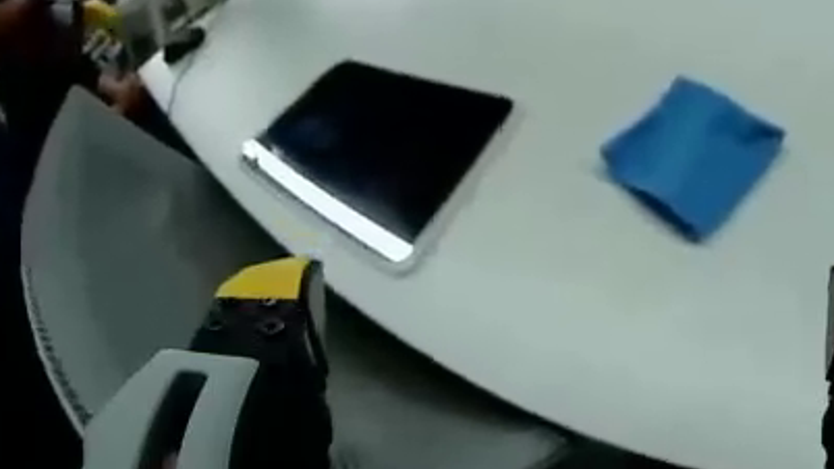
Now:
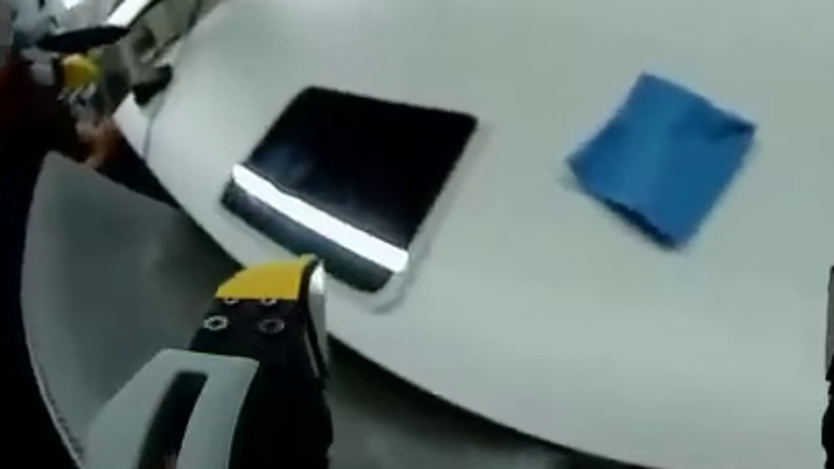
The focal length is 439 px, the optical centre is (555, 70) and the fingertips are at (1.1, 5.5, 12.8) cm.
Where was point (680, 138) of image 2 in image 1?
[711, 138]
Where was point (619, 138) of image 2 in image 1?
[652, 131]
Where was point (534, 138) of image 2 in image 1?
[569, 126]
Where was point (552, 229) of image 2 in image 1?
[579, 214]
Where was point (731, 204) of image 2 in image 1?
[755, 205]
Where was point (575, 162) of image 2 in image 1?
[608, 152]
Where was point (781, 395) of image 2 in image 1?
[783, 406]
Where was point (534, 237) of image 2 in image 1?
[560, 220]
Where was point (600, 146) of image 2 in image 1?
[633, 138]
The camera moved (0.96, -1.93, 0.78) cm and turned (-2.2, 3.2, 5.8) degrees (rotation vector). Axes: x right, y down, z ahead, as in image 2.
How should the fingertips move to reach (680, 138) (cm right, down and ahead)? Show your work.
Match in image 1: (711, 138)
Lens distortion: small
Without the rotation = (711, 138) rotated by (2.2, -3.2, -5.8) degrees = (688, 105)
Disparity in y = 105 - 138 = -33 px
Pixels from centre = 105 - 70 = 35 px
Depth = (focal length · move down - pixels from centre · move ahead) / disparity = (439 · (-1.93) - 35 · 0.78) / (-33) = (-847.27 - 27.3) / (-33) = -874.57 / (-33) = 26.5 cm
Right of the camera ≈ 7.8 cm
Down from the camera ≈ 4.2 cm
From the fingertips = (right, down, depth) - fingertips = (7.8, 4.2, 26.5) - (1.1, 5.5, 12.8) = (6.7, -1.3, 13.7) cm
Between the fingers? no
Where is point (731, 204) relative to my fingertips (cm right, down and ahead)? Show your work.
Match in image 1: (755, 205)
Lens distortion: large, but it has little effect on this depth
Without the rotation = (755, 205) rotated by (2.2, -3.2, -5.8) degrees = (736, 165)
Disparity in y = 165 - 204 = -39 px
Pixels from centre = 165 - 70 = 95 px
Depth = (focal length · move down - pixels from centre · move ahead) / disparity = (439 · (-1.93) - 95 · 0.78) / (-39) = (-847.27 - 74.1) / (-39) = -921.37 / (-39) = 23.6 cm
Right of the camera ≈ 10.4 cm
Down from the camera ≈ 7.9 cm
From the fingertips = (right, down, depth) - fingertips = (10.4, 7.9, 23.6) - (1.1, 5.5, 12.8) = (9.3, 2.4, 10.8) cm
Between the fingers? no
